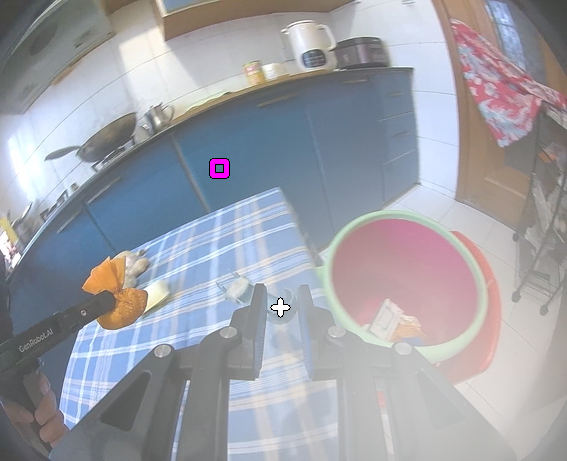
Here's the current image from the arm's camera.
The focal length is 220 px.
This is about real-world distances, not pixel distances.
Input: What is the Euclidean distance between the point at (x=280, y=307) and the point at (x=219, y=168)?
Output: 0.639 m
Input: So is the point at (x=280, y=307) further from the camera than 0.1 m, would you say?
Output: yes
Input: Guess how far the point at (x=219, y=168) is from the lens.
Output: 0.677 m
